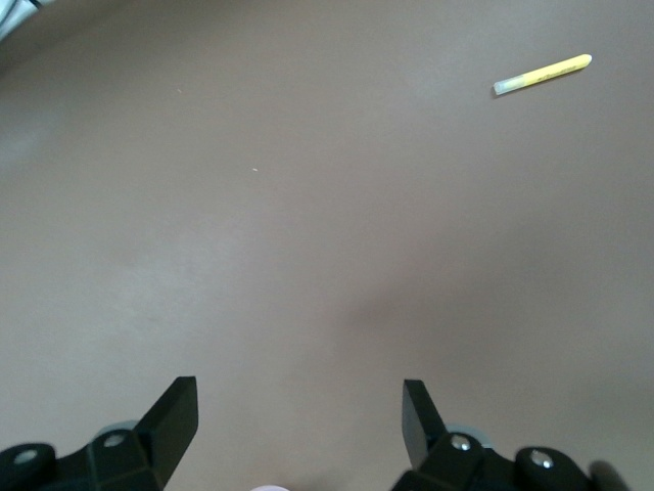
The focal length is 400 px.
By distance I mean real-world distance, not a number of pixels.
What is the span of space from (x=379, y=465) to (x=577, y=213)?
402 mm

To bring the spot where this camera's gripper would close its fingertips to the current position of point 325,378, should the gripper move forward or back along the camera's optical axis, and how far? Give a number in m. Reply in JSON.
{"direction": "forward", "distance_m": 0.307}

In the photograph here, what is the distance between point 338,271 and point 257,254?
0.100 meters

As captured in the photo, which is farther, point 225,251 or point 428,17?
point 428,17

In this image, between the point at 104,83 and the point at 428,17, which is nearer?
the point at 104,83

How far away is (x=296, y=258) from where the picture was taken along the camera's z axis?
1.563 ft

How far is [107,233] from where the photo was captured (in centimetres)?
46.0

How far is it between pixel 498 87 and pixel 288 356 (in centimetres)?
42.7

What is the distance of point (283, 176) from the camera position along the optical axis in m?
0.480

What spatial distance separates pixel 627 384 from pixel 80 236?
2.281 ft

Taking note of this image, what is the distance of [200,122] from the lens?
47.6 centimetres

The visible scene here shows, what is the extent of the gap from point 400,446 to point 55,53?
2.039 ft

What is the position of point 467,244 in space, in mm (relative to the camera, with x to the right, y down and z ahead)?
(172, -3, 492)

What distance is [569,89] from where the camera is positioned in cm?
51.2

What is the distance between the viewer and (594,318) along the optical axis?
49.8 cm

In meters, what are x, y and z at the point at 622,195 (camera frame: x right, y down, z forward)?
(0.381, -0.067, 0.509)

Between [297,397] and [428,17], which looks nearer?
[297,397]

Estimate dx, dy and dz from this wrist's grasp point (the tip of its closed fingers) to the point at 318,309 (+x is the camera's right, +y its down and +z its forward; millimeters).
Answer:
(-3, 15, 311)

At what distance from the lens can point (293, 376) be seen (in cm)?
46.9

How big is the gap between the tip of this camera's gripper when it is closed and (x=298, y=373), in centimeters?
32.0

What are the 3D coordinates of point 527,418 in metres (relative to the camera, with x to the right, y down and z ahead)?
(0.246, 0.213, 0.486)

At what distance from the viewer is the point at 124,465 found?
99 mm

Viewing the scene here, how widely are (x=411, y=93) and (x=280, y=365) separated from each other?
372 mm

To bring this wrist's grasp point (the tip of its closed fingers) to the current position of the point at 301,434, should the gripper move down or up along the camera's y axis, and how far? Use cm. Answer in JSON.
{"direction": "down", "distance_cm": 16.2}

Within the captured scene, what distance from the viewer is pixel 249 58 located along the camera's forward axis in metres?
0.484
